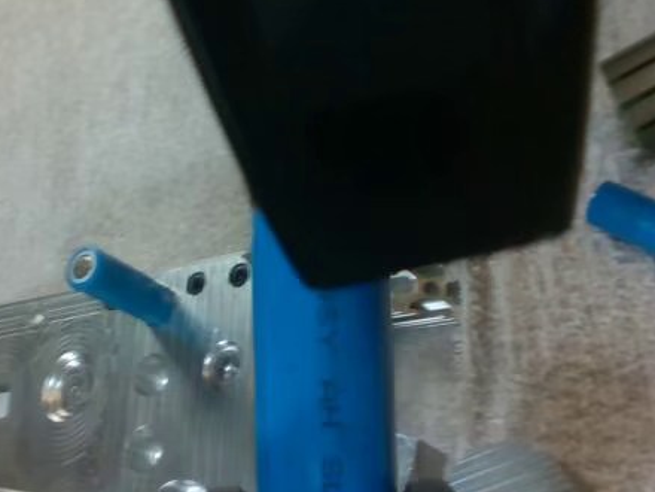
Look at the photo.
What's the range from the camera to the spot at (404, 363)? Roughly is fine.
Approx. 38 cm.

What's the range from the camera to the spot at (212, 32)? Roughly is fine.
Approx. 6 cm.

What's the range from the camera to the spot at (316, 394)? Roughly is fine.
Approx. 9 cm.

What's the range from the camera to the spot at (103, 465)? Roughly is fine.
Approx. 37 cm.

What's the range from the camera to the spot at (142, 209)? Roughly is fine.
Approx. 49 cm.

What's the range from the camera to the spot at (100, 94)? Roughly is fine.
Approx. 55 cm.

